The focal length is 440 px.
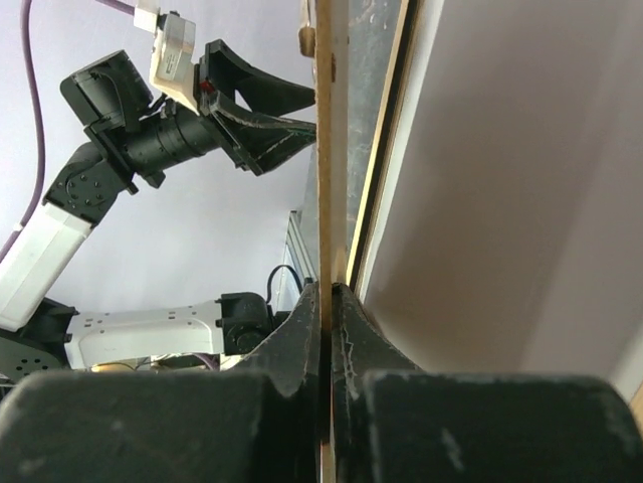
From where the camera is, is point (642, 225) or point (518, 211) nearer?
point (642, 225)

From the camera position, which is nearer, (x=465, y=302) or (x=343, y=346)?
(x=343, y=346)

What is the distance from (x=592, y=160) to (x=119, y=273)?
88.1cm

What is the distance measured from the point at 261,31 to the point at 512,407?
2.596ft

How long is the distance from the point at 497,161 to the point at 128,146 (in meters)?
0.362

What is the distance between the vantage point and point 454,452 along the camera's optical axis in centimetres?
2.9

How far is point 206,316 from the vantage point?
1.964 ft

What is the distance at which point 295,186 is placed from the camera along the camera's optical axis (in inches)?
35.12

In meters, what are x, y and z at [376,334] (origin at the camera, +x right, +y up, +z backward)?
(0.012, -0.021, -0.096)

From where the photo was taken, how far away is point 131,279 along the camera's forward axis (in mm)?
907

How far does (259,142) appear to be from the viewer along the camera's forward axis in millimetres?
437

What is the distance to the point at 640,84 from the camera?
0.614 ft

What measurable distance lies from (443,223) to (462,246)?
31 mm

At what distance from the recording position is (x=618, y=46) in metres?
0.198

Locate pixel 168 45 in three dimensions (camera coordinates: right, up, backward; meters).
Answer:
(-0.126, 0.161, -0.360)

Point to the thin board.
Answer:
[328, 151]

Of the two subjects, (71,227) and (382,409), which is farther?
(71,227)

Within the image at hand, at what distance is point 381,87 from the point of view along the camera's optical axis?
47.0cm
